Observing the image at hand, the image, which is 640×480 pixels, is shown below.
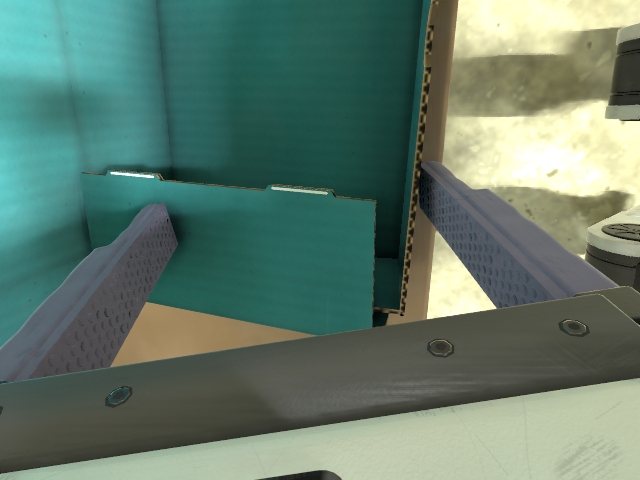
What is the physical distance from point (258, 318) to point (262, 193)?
69 millimetres

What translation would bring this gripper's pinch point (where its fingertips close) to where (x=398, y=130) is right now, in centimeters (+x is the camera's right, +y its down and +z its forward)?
(6.0, -4.7, 3.3)

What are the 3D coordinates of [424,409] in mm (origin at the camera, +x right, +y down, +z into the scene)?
(17, 27, 64)

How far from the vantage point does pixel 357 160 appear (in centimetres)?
25.3

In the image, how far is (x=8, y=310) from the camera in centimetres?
19.7

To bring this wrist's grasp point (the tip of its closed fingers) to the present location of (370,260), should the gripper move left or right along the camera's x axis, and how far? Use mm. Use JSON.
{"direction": "right", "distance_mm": 36}

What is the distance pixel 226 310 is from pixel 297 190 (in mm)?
82

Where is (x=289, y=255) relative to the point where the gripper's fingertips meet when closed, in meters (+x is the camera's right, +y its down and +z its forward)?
(-0.002, 0.026, -0.012)

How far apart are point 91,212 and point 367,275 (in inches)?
6.21

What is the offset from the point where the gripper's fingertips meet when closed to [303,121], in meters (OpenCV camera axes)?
(0.002, -0.057, 0.049)

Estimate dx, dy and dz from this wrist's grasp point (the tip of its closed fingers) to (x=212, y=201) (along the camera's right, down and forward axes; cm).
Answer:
(-4.0, -0.1, -0.9)

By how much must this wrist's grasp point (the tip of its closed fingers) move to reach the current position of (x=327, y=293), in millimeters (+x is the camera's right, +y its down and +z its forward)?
(17, 44, -12)

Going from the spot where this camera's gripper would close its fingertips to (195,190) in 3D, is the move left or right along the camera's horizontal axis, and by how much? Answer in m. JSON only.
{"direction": "left", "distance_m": 0.049}

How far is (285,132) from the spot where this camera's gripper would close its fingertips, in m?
0.08

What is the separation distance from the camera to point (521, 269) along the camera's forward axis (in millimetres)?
111

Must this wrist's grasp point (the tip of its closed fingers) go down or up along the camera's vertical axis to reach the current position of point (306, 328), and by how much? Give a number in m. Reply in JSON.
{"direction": "down", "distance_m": 0.064}

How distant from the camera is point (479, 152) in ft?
3.12

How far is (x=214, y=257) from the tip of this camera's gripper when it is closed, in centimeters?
5.0

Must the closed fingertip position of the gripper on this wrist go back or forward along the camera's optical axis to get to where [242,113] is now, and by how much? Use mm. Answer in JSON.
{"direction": "forward", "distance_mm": 60}

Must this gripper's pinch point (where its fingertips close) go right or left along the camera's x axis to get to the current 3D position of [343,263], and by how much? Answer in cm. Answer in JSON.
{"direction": "right", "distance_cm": 2.4}
